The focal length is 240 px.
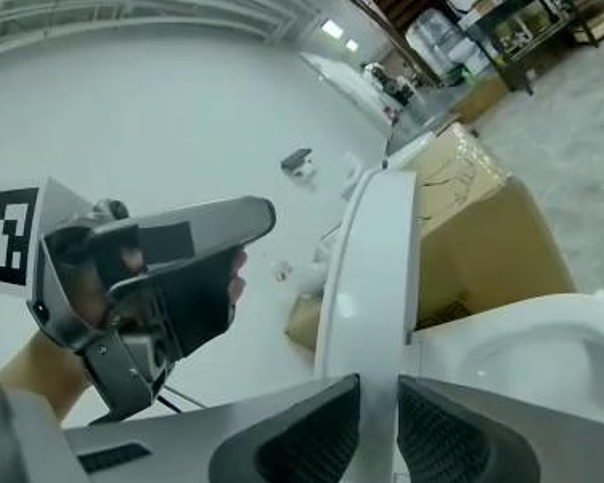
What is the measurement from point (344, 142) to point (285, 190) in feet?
4.16

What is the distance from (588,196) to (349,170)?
4.145 ft

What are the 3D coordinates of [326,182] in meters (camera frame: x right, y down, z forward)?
(0.155, -0.397, 1.607)

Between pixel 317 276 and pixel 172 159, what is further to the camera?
pixel 172 159

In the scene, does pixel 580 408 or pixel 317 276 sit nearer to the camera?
pixel 580 408

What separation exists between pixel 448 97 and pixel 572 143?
2329mm

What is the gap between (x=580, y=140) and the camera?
2.395 ft

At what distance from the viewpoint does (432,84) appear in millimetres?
3498

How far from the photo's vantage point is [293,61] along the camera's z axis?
9.796 ft

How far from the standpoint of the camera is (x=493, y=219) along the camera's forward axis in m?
0.35

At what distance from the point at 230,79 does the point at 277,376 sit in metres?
1.95

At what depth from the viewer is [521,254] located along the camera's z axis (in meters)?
0.36

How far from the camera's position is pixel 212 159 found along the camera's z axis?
3.744 ft

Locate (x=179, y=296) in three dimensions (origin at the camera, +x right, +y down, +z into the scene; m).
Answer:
(-0.089, 0.037, 0.172)

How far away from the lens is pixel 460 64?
238.4cm

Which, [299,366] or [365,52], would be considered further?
[365,52]

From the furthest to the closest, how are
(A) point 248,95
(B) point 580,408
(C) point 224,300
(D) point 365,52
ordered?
(D) point 365,52, (A) point 248,95, (B) point 580,408, (C) point 224,300

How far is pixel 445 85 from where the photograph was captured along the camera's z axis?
3.06 m

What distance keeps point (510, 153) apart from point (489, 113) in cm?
110.4

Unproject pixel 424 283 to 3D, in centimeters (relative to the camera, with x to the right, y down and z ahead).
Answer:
(27.3, 9.4, 48.8)

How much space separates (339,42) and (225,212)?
5.94 m

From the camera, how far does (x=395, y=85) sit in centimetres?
464.7

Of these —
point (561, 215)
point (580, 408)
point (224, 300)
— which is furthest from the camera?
point (561, 215)
